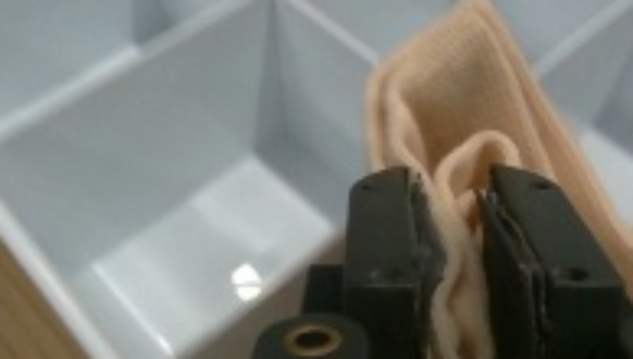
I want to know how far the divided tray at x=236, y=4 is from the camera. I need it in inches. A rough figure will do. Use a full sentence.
Along the camera's viewing axis, the divided tray at x=236, y=4 is 6 inches out.
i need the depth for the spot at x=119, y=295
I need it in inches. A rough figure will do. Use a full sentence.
The spot at x=119, y=295 appears at a camera distance of 7 inches.
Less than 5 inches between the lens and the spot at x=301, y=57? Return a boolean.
false
